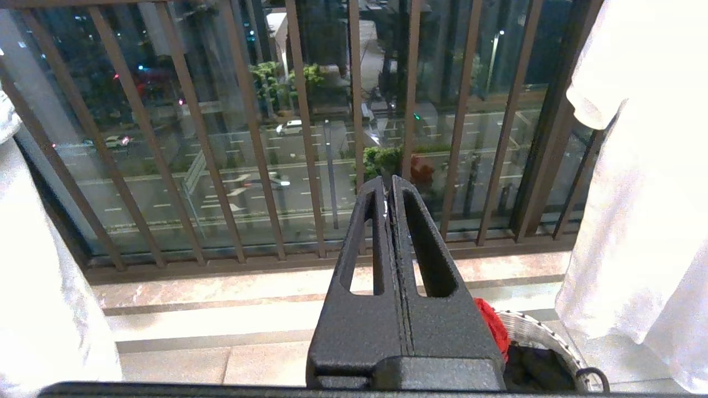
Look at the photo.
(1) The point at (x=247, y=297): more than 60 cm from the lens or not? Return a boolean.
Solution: true
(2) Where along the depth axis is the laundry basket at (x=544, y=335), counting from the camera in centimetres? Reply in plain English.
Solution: 88.4 cm or so.
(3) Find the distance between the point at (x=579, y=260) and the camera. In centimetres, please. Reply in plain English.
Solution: That's 62.5 cm.
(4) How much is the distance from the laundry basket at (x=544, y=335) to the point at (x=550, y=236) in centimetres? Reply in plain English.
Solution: 43.8 cm
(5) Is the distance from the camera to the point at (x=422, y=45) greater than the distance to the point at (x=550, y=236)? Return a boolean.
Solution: false
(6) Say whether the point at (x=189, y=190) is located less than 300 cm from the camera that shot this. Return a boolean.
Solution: true
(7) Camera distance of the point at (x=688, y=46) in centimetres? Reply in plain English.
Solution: That's 43.2 cm.
